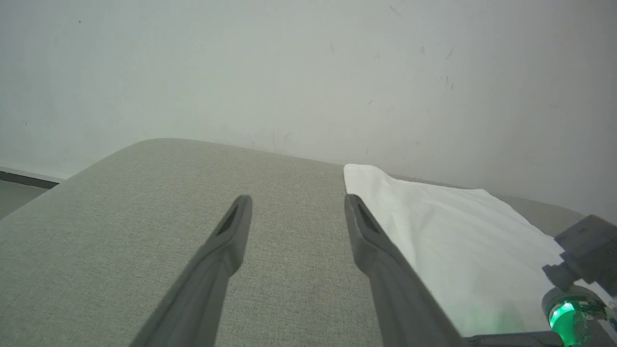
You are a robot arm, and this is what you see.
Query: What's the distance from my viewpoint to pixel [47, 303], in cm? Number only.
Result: 19.6
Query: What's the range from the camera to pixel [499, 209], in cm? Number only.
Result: 42.4
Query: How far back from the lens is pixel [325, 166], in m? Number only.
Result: 0.497
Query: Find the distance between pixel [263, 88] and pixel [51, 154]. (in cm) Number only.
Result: 83.4
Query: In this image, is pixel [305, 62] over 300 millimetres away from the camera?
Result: Yes.
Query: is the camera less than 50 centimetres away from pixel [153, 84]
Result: No.
